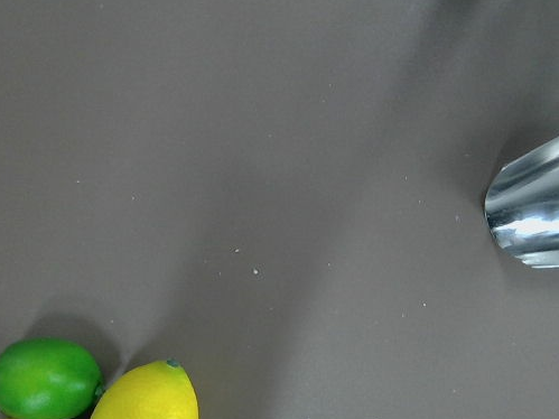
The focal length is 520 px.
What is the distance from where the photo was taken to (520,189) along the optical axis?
33.2 centimetres

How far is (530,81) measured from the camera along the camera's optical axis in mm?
343

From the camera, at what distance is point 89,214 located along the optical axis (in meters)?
0.376

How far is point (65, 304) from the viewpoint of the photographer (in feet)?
1.229

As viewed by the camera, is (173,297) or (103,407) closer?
(103,407)

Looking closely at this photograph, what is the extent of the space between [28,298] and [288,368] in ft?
0.628

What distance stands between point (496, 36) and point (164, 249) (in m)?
0.272

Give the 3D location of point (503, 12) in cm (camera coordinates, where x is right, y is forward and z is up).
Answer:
(15.2, 34.7, 13.4)

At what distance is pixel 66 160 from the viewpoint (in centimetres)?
37.9

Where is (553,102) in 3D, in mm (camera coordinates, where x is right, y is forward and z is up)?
(185, 341, 72)

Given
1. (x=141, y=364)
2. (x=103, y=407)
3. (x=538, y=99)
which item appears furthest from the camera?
(x=141, y=364)

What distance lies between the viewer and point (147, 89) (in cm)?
37.4

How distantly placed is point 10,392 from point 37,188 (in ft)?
0.457

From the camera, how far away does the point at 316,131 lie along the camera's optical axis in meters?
0.359

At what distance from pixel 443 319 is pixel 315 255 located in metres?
0.097

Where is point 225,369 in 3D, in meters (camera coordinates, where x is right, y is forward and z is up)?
(-0.037, 0.359, -0.111)

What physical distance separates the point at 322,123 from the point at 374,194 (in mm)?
61

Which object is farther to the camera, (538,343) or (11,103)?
(11,103)

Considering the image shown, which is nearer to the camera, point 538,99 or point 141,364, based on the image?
point 538,99

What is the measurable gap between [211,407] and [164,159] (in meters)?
0.176

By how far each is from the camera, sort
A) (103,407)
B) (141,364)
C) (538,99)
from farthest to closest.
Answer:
1. (141,364)
2. (538,99)
3. (103,407)

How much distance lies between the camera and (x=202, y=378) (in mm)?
361

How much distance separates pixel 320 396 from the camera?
0.351m
